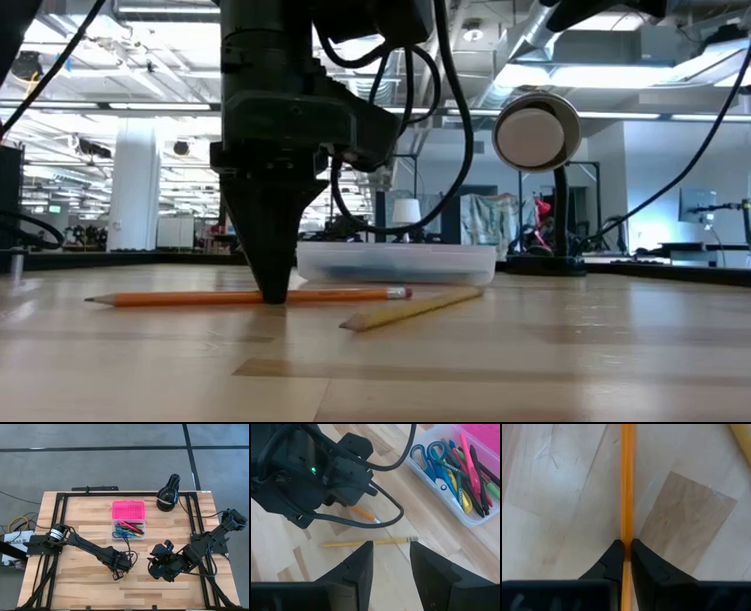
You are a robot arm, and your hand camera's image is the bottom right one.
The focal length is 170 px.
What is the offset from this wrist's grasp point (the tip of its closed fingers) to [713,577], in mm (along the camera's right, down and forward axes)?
(54, 18, 1)

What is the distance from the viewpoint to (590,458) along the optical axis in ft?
0.284

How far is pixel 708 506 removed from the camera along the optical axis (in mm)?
96

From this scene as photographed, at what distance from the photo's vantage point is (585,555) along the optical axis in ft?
0.339

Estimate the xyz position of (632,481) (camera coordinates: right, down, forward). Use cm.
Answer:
(0.3, -1.9, 9.0)

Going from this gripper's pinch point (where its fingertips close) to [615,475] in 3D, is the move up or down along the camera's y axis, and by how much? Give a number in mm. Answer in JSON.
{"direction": "up", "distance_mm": 43}

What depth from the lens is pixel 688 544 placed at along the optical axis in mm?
103

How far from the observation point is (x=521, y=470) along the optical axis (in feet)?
0.286

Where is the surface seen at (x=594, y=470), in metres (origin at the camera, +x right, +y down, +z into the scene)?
(-0.017, -0.025, 0.089)

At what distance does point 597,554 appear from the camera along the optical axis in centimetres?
10.3

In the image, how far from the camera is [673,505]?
9.5 centimetres

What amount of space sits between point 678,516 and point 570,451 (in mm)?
68

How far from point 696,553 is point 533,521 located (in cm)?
9.9

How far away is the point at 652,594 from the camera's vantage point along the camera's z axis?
62 mm

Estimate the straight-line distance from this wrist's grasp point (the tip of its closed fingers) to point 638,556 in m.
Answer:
0.029

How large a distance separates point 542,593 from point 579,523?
6.6 centimetres

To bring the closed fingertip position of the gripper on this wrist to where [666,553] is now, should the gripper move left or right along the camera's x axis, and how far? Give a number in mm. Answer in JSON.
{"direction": "right", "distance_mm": 23}

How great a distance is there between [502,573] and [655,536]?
0.104 metres

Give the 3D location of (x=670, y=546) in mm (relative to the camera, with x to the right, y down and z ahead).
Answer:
(26, 17, 103)

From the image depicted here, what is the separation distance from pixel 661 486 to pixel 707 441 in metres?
0.030

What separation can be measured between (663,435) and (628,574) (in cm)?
8.0

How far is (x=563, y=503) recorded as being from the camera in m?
0.093
